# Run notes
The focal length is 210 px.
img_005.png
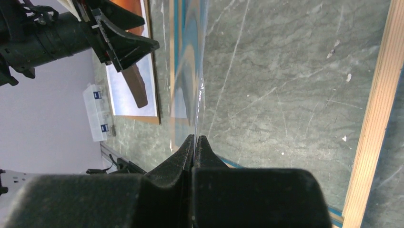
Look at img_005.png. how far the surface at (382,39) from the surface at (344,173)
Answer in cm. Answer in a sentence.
distance from the surface at (382,39) to the surface at (344,173) is roughly 15 cm
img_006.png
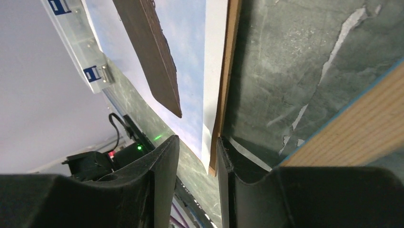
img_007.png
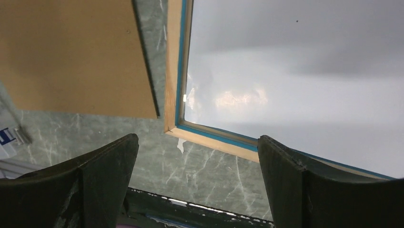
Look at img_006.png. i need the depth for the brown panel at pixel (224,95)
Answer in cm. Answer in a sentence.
Looking through the camera, the brown panel at pixel (224,95) is about 12 cm away.
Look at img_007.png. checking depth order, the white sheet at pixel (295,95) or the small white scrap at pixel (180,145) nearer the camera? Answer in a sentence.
Between the white sheet at pixel (295,95) and the small white scrap at pixel (180,145), the one more in the foreground is the white sheet.
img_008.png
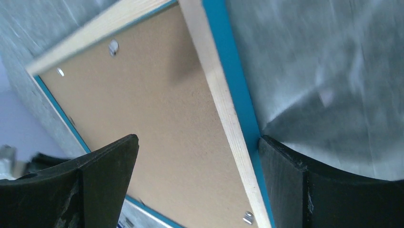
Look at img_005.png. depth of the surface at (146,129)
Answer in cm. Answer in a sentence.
Along the camera's viewing axis, the surface at (146,129) is 56 cm out.
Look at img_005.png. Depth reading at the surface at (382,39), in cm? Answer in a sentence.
The distance from the camera to the surface at (382,39) is 19 cm.
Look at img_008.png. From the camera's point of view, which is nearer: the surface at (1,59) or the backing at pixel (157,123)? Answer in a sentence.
Between the surface at (1,59) and the backing at pixel (157,123), the one more in the foreground is the backing at pixel (157,123).
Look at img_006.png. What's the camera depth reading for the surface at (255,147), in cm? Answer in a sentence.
Along the camera's viewing axis, the surface at (255,147) is 14 cm out.
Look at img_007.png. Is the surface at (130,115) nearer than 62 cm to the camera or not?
yes
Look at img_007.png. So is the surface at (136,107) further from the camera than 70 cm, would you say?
no
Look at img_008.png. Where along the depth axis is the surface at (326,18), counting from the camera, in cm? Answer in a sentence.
The surface at (326,18) has a depth from the camera of 9 cm.
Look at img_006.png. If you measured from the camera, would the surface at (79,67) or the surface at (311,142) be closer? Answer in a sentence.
Of the surface at (79,67) and the surface at (311,142), the camera is closer to the surface at (311,142).
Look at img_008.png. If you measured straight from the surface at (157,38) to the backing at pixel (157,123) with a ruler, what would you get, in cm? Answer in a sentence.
The real-world distance between the surface at (157,38) and the backing at pixel (157,123) is approximately 10 cm.
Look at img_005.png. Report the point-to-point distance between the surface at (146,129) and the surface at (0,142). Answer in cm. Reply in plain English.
Straight-line distance, the surface at (146,129) to the surface at (0,142): 51 cm.
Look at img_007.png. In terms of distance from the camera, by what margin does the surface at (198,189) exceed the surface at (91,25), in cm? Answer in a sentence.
Along the optical axis, the surface at (198,189) is offset behind the surface at (91,25) by 7 cm.
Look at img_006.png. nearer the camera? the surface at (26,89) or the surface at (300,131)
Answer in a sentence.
Between the surface at (26,89) and the surface at (300,131), the one more in the foreground is the surface at (300,131).
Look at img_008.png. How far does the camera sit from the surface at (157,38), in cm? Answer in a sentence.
From where the picture was taken, the surface at (157,38) is about 16 cm away.
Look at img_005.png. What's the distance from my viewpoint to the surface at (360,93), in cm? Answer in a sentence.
The camera depth at the surface at (360,93) is 21 cm.
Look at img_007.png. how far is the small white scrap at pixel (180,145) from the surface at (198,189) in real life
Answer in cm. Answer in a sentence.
The estimated distance from the small white scrap at pixel (180,145) to the surface at (198,189) is 8 cm.
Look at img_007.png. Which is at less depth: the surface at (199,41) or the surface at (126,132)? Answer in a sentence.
For the surface at (199,41) versus the surface at (126,132), closer to the camera is the surface at (199,41).
